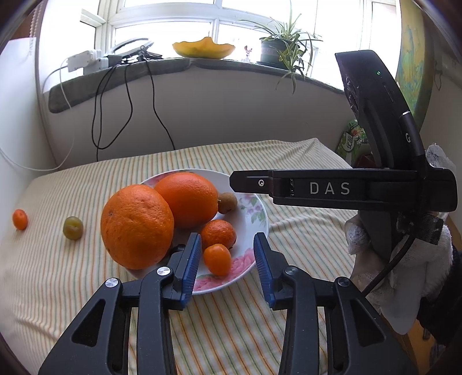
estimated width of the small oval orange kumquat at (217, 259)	2.4 cm.
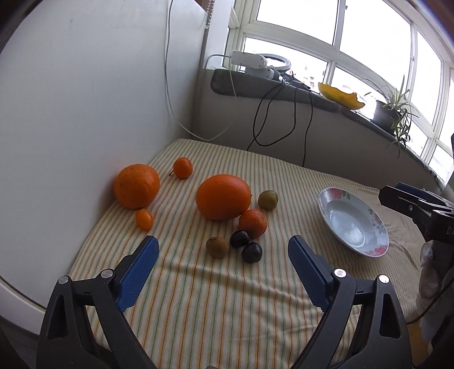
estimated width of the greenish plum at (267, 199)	3.3 cm.
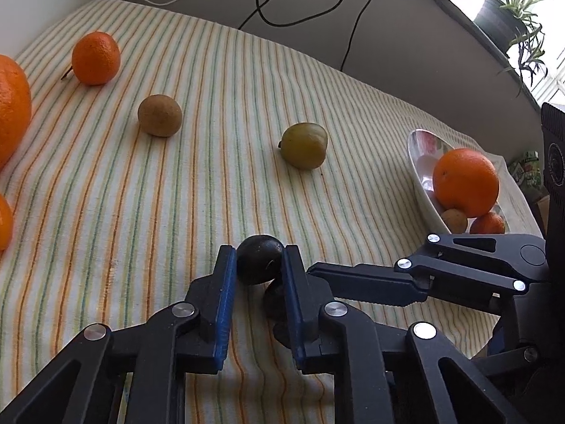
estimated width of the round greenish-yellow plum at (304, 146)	3.2 cm.
